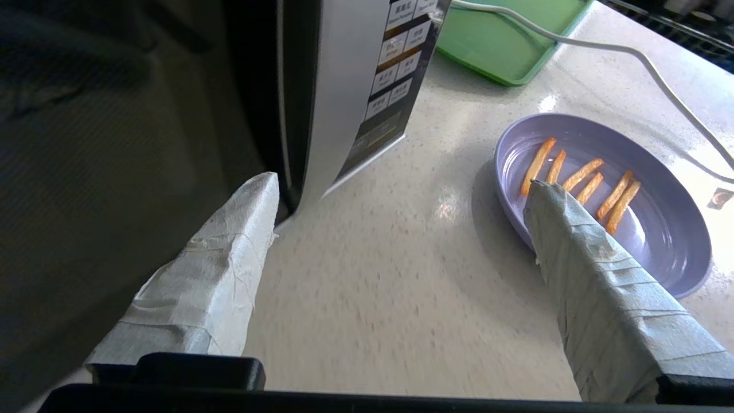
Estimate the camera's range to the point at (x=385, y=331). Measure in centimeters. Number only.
23.4
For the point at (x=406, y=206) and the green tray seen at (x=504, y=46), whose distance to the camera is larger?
green tray seen at (x=504, y=46)
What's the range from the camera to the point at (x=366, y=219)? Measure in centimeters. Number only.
27.8
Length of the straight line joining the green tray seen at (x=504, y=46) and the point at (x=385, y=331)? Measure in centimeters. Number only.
38.8
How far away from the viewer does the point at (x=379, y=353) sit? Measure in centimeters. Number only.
22.7
